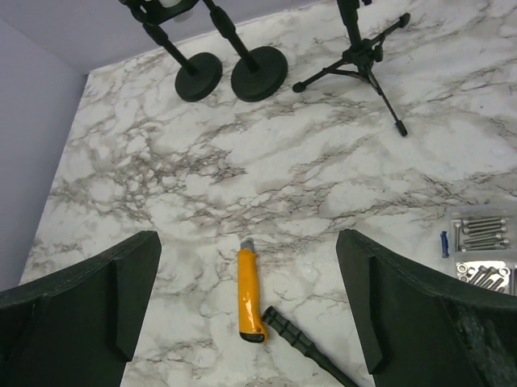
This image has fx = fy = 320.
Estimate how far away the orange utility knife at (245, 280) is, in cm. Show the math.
Physical size ≈ 13.8 cm
Endpoints: (240, 244), (254, 342)
Size in the image = √((254 − 240)² + (342 − 244)²) = 99 px
Depth = focal length × physical size ÷ size in the image = 320 × 13.8 ÷ 99 = 44.6 cm
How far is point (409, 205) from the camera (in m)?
0.40
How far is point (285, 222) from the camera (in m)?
0.46
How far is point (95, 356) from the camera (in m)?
0.09
